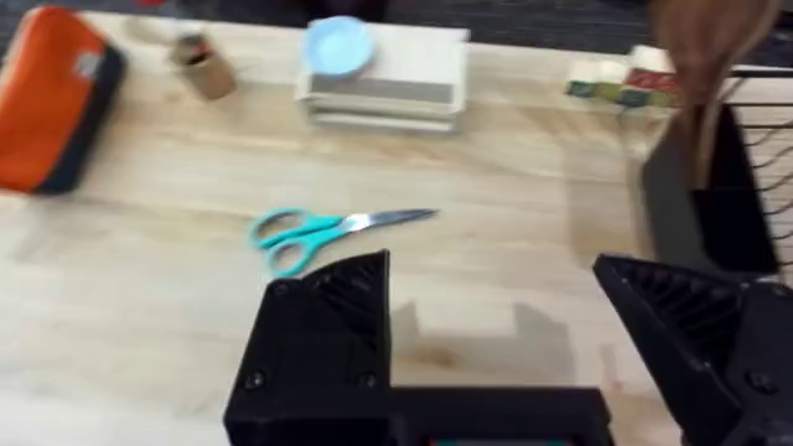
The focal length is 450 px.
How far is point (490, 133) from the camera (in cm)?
54.1
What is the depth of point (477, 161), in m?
0.530
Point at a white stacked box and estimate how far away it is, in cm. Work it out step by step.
Location: (385, 79)
Edges: (379, 126), (385, 25)
Size in the image = √((385 - 379)² + (126 - 25)²) = 101 px
True size ≈ 11.7 cm
Distance from the camera = focal length · true size / size in the image = 450 · 11.7 / 101 = 52.1 cm
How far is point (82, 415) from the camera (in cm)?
46.1
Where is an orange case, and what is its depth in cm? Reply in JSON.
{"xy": [56, 118], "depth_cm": 51.4}
